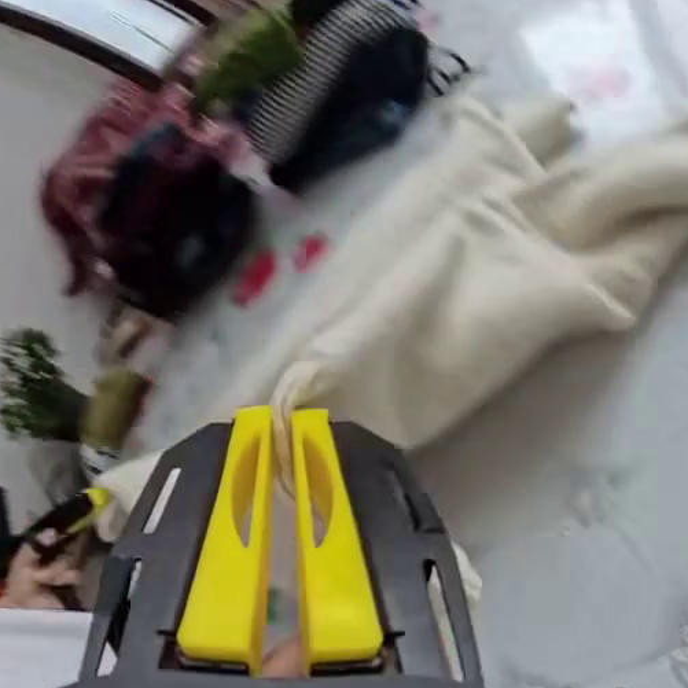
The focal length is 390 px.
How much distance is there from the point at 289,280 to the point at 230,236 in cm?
34.4

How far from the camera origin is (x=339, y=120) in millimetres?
763

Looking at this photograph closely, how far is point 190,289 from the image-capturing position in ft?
3.457

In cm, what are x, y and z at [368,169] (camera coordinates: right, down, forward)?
(5.9, -34.2, 74.1)

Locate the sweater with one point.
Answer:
[566,241]

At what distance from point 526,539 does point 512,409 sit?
10.9 centimetres

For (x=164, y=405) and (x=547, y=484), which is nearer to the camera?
(x=547, y=484)

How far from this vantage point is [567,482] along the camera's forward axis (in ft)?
0.866

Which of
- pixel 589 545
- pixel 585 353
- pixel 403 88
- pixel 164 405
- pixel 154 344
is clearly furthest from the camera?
pixel 154 344

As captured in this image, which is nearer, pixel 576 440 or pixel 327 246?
pixel 576 440

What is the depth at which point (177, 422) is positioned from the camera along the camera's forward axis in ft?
2.845

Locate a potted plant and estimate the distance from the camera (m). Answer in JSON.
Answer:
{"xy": [28, 383], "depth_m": 1.214}

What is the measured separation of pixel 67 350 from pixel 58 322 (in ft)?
0.558

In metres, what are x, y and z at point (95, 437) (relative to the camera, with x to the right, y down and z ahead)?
(-0.809, 0.286, 1.057)

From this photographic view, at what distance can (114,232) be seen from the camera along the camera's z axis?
914 millimetres

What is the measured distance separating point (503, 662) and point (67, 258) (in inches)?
92.61

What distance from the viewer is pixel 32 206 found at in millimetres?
1613

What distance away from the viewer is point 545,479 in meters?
0.277

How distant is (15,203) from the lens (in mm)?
1544
